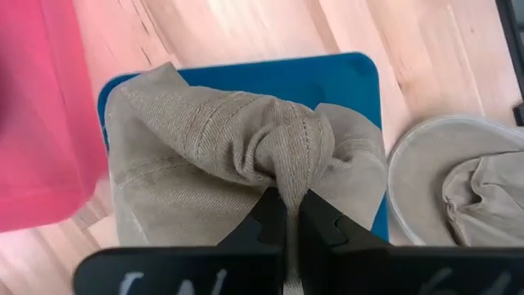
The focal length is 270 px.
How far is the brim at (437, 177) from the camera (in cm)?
27.6
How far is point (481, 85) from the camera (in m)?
0.30
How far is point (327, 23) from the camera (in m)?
0.25
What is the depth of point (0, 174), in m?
0.20
